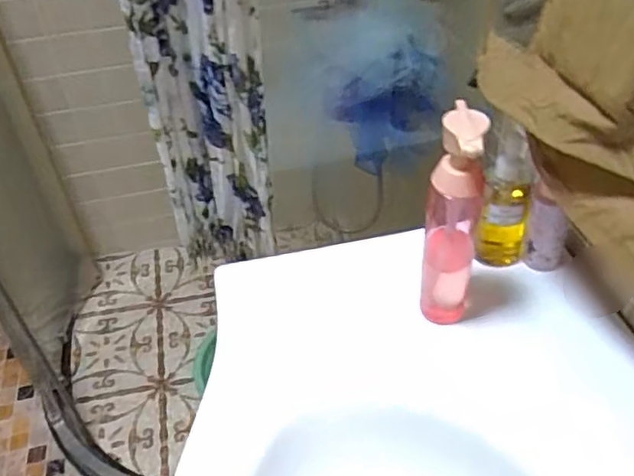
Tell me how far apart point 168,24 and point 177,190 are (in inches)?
7.01

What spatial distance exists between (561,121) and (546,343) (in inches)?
10.39

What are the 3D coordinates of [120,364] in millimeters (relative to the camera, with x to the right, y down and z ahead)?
(-568, 366, 1763)

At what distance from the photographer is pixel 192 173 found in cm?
70.6

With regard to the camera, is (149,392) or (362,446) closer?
(362,446)

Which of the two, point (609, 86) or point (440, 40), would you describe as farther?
point (440, 40)

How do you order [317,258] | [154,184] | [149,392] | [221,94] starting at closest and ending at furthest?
[221,94]
[317,258]
[149,392]
[154,184]

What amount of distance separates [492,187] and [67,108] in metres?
1.48

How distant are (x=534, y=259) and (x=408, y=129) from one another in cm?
29.5

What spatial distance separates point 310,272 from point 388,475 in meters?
0.24

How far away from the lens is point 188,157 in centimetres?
69.4

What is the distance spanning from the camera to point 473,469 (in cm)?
61.1

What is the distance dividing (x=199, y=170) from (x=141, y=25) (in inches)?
7.41

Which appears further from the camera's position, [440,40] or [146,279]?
[146,279]

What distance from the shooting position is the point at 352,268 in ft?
2.43

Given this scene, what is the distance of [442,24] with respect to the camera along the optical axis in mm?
761

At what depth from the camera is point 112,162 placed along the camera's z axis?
76.12 inches

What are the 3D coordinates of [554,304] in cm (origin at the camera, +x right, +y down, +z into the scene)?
(26.4, 7.4, 67.9)

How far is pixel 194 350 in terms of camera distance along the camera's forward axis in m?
1.79

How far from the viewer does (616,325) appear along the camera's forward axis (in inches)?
25.01

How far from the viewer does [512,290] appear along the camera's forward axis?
0.72 metres

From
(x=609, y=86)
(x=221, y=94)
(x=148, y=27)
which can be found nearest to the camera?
(x=609, y=86)

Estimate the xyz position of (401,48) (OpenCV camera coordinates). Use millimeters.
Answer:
(103, -231, 745)
